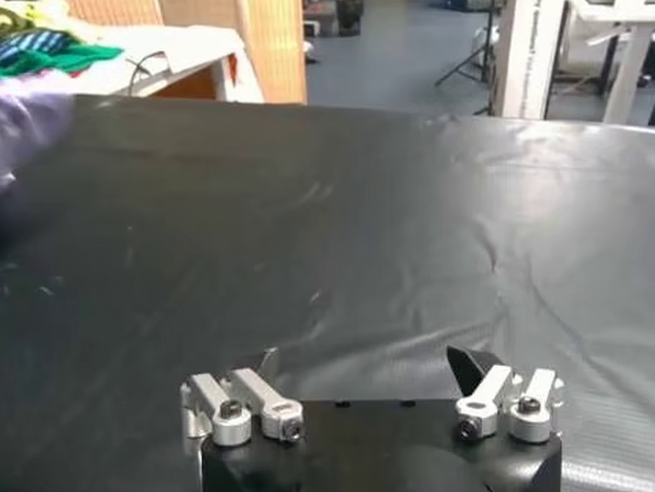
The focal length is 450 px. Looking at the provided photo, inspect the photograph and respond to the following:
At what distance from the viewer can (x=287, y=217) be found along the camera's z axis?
44.2 cm

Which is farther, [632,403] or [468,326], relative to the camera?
[468,326]

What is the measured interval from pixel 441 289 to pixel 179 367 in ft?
0.644

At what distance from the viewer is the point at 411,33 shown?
474.8cm

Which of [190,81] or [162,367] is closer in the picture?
[162,367]

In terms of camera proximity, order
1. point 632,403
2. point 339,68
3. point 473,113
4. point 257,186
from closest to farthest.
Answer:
point 632,403 < point 257,186 < point 473,113 < point 339,68

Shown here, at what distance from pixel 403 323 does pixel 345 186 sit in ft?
0.685

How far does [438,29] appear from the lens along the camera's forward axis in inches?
188.30

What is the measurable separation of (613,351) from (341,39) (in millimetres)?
4962

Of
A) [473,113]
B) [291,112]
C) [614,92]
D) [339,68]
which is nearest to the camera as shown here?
[291,112]

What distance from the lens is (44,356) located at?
0.319m

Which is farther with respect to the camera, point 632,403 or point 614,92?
point 614,92

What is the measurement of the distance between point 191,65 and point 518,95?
867 millimetres

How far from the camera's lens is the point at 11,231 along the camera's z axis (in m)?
0.461

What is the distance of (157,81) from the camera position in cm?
105.0

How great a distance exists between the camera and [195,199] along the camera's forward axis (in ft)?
1.595

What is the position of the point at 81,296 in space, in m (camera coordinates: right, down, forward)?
(-0.198, 0.040, 0.369)

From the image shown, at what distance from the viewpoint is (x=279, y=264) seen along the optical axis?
383 mm

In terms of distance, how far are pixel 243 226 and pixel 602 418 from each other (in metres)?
0.323

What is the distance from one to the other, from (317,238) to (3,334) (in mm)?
253

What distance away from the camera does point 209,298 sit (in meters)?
0.355

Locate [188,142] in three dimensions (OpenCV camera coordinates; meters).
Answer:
(-0.186, -0.139, 0.615)

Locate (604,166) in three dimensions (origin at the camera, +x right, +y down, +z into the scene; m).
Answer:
(0.303, -0.086, 0.480)
